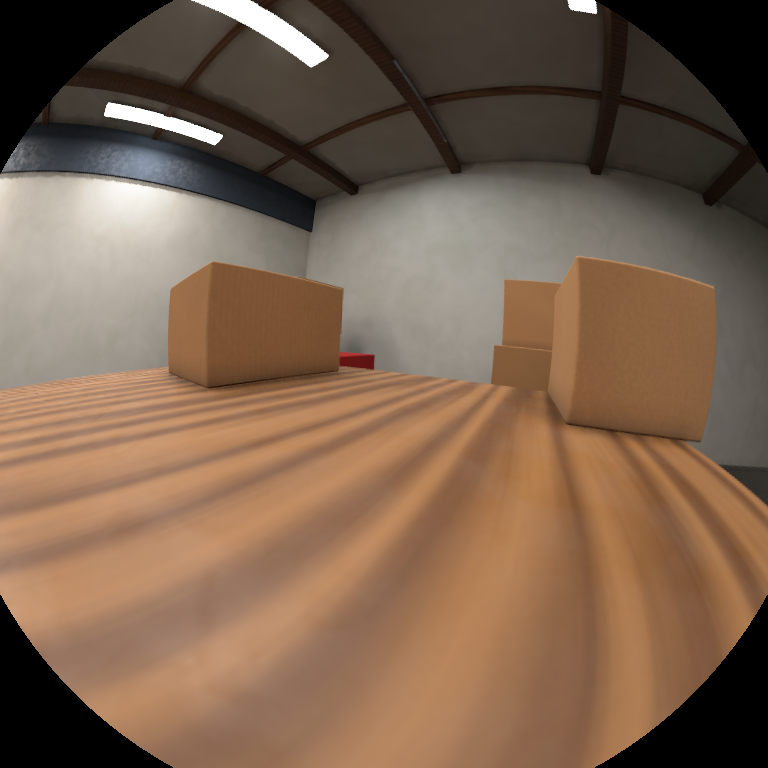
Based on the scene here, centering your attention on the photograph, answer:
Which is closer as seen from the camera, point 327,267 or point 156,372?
point 156,372

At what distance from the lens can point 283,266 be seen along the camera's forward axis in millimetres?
3074

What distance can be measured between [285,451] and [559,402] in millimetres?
311

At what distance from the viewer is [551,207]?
6.016 ft

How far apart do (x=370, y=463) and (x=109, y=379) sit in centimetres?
55.8

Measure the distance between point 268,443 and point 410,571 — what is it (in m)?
0.129

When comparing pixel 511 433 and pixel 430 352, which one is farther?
pixel 430 352

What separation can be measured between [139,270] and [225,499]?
9.291ft

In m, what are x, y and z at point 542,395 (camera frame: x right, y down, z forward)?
(0.273, 0.020, 0.398)

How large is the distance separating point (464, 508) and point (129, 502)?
6.09 inches

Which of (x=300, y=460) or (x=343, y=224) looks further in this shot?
(x=343, y=224)

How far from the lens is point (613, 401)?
19.9 cm

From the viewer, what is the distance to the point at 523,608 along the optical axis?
0.049 m

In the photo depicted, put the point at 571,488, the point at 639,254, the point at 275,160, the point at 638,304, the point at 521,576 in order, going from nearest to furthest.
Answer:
the point at 521,576 → the point at 571,488 → the point at 638,304 → the point at 639,254 → the point at 275,160

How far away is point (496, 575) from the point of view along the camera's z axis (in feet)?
0.212

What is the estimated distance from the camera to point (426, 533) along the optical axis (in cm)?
8.9

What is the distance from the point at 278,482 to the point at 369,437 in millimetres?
84

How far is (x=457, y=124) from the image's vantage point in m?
1.523

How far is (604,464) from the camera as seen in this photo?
135 mm

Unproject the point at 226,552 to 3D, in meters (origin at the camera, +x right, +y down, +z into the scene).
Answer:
(-0.054, 0.057, 0.066)

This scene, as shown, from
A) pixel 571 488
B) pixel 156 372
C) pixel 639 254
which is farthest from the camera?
pixel 639 254

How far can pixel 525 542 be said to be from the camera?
7.8 cm

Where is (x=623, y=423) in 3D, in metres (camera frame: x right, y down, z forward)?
(0.250, 0.041, 0.193)
